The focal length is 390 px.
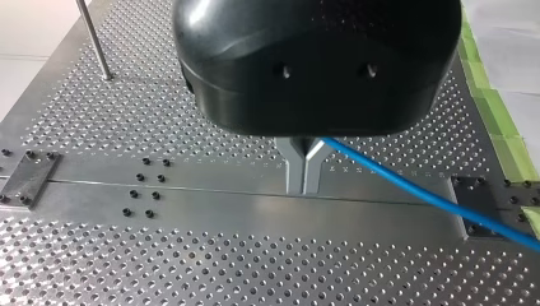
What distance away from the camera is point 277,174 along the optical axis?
1.858ft

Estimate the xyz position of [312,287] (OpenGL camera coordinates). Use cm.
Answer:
(4.5, -14.5, -46.0)

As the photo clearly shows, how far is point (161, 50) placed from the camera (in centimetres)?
76.3

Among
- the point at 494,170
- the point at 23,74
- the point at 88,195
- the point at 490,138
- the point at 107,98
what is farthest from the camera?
the point at 23,74

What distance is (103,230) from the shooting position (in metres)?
0.500

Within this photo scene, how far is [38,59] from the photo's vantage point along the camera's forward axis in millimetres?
1837

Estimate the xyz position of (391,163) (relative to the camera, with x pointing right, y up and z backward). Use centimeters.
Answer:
(17.7, 0.2, -58.5)

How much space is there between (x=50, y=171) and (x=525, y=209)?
2.194ft

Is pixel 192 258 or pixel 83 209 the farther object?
pixel 83 209

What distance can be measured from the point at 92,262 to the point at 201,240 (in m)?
0.132

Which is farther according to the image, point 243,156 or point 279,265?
point 243,156

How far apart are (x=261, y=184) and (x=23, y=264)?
31.1cm

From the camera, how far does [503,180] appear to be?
56.5 cm

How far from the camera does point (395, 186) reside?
1.822ft

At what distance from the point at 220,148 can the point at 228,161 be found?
2.9 centimetres

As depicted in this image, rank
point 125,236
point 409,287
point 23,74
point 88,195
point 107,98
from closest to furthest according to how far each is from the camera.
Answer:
point 409,287 → point 125,236 → point 88,195 → point 107,98 → point 23,74

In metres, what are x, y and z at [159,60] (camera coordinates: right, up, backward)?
(-0.219, 0.199, -0.740)

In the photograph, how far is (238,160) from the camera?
0.583 meters

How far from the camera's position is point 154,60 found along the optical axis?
0.740 meters

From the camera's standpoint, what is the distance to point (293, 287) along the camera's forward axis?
456mm

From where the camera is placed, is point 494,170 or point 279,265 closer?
point 279,265

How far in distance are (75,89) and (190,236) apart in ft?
1.228

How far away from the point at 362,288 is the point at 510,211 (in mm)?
247
